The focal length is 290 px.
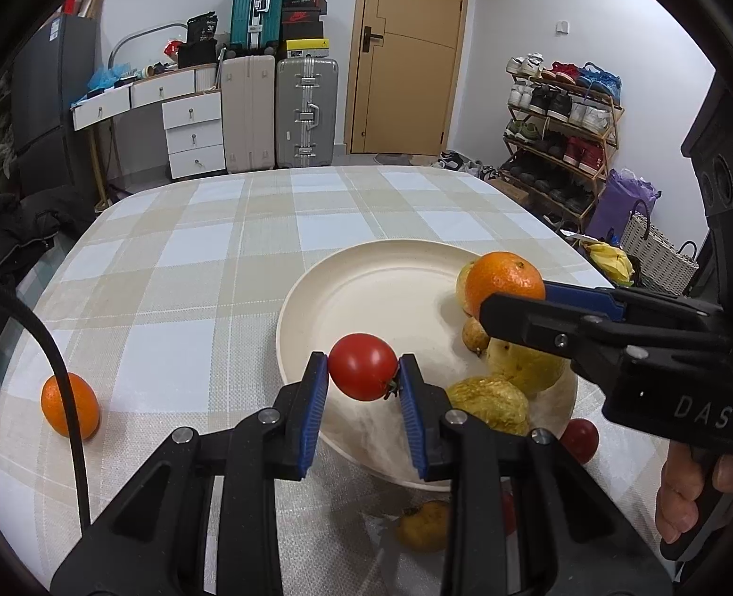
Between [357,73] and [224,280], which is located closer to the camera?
[224,280]

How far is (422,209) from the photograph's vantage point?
1.223 feet

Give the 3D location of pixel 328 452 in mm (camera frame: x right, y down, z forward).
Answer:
(-20, 83, 139)

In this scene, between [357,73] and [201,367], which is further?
[357,73]

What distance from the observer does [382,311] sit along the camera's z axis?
21.5 centimetres

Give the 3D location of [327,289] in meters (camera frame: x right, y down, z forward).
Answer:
(-0.029, -0.006, 0.215)

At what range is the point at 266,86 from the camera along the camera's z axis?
1.39 meters

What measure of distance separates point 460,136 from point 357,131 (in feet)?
3.92

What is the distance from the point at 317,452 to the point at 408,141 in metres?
3.22

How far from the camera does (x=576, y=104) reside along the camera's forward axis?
1061mm

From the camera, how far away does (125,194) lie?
1.71m

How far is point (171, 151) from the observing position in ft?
4.71

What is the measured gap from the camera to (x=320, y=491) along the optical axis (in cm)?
12.2

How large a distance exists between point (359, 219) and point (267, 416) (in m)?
0.29

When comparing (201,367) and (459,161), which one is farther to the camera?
(459,161)

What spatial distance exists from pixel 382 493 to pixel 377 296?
0.14 meters

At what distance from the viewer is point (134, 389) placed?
140 mm
